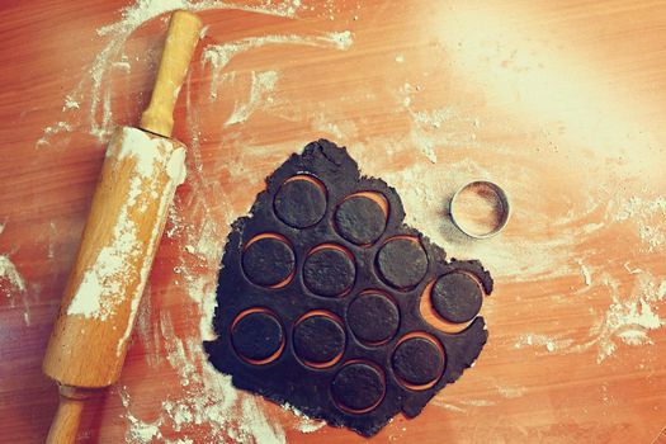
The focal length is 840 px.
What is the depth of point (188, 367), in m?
0.786
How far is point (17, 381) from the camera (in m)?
0.795
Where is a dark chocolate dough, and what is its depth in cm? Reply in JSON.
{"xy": [352, 305], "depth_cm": 78.2}
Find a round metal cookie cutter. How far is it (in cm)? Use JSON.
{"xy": [499, 207], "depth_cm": 78.1}
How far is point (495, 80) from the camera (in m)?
0.789
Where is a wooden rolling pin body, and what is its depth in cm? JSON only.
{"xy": [114, 259], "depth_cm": 72.5}
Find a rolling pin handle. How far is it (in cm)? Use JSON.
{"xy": [171, 72], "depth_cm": 74.9}
